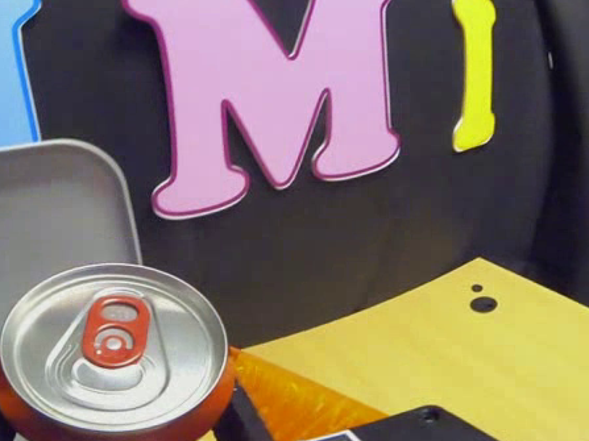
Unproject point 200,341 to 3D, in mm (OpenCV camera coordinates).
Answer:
(-22, 37, 107)

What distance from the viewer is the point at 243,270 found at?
58.0cm

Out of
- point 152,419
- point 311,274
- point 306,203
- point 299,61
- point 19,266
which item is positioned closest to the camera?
point 152,419

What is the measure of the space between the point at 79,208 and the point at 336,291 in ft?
1.808

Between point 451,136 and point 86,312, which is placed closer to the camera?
point 86,312

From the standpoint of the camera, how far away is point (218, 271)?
559 millimetres

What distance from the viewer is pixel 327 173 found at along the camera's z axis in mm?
557

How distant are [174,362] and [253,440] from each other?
0.104 ft

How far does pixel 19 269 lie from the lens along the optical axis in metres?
0.221

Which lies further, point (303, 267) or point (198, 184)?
point (303, 267)

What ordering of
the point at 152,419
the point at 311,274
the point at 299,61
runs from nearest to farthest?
the point at 152,419 < the point at 299,61 < the point at 311,274

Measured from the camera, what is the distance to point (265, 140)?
19.05 inches

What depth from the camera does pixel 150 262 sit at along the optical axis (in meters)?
0.498

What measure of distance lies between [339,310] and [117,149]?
0.511m

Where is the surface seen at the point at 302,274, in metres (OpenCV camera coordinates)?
(0.016, 0.092, 0.646)

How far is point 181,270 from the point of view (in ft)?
1.732

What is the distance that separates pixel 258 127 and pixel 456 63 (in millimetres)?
384

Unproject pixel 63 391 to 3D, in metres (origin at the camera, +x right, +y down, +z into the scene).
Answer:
(-0.050, 0.050, 0.084)

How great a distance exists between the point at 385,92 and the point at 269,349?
0.489 meters

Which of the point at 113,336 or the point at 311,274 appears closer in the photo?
the point at 113,336

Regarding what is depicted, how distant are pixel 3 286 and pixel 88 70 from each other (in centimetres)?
25.5

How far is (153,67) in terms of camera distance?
0.380 m

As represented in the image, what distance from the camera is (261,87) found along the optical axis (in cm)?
45.0
